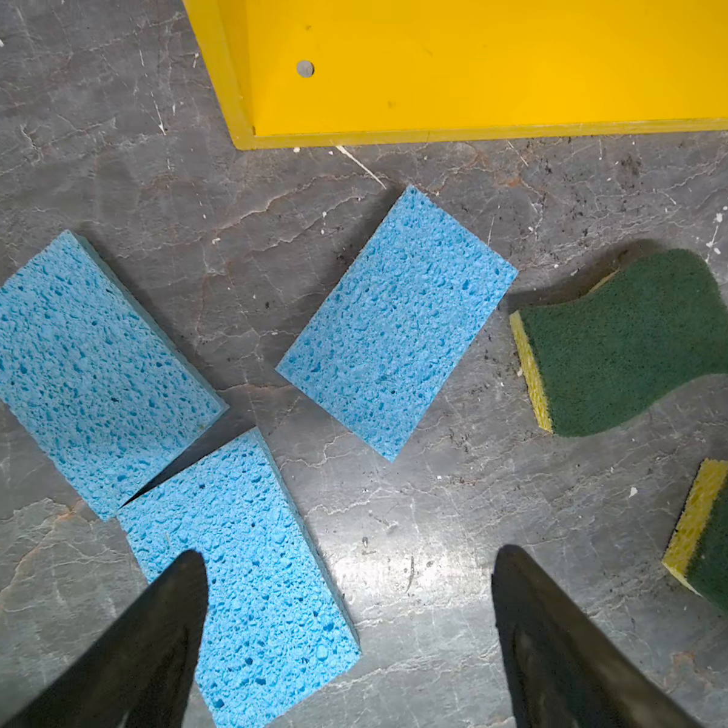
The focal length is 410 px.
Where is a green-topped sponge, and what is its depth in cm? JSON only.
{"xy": [609, 350], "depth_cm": 21.6}
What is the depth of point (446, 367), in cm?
21.6
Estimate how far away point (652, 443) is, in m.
0.24
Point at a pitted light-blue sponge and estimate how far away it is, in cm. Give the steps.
Location: (71, 352)
Edge pixels: (8, 280), (166, 464)
Apparent span = sqrt((166 - 8)^2 + (464 - 280)^2) = 243 px
Real span ≈ 11.8 cm
Distance from the camera = focal length * real span / apparent span = 410 * 11.8 / 243 = 19.9 cm
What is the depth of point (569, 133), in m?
0.25
